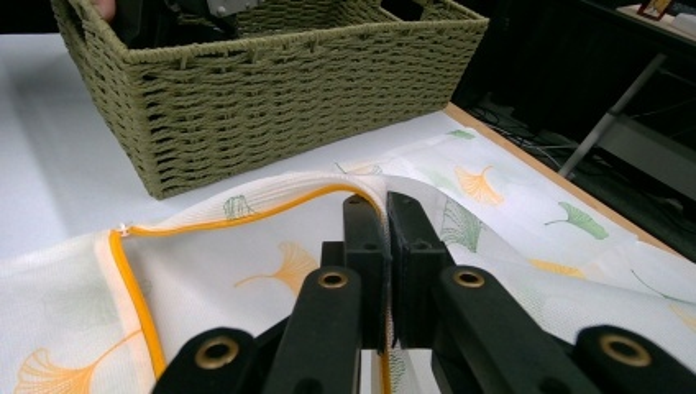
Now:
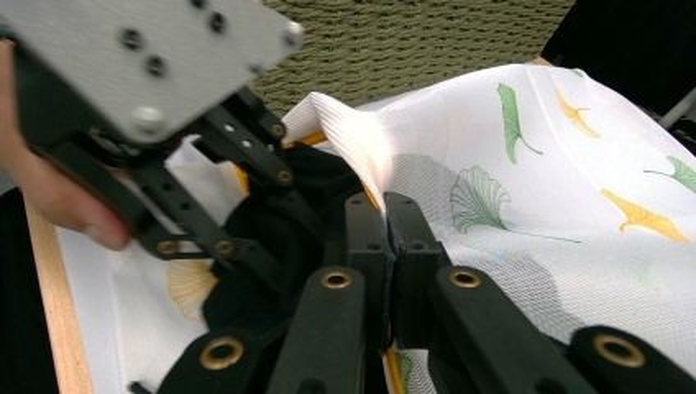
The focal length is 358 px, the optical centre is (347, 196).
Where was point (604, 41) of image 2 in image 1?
[525, 80]
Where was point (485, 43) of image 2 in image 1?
[390, 99]
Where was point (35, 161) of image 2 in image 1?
out of view
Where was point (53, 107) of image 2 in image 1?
out of view
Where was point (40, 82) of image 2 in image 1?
out of view
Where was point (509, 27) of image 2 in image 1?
[412, 83]
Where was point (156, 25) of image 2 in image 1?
out of view
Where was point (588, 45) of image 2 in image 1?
[511, 83]
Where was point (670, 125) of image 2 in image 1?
[584, 155]
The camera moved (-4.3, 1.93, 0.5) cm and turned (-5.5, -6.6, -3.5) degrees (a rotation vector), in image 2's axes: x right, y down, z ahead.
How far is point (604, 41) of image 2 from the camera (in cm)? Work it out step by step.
Match in image 1: (525, 80)
Lens distortion: small
Without the rotation = (525, 80) rotated by (5.5, 6.6, 3.5) degrees = (597, 45)
Disparity in x = 597 - 604 = -7 px, too small to triangulate
Estimated depth ≈ 170.0 cm
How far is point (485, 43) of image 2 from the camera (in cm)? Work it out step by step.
Match in image 1: (390, 99)
Lens distortion: small
Without the rotation = (390, 99) rotated by (5.5, 6.6, 3.5) degrees = (442, 63)
Disparity in x = 442 - 485 = -43 px
Pixels from centre = 442 - 347 = 95 px
Depth = (focal length · move right - pixels from centre · move ahead) / disparity = (358 · (-4.3) - 95 · 0.5) / (-43) = (-1539.4 - 47.5) / (-43) = -1586.9 / (-43) = 36.9 cm
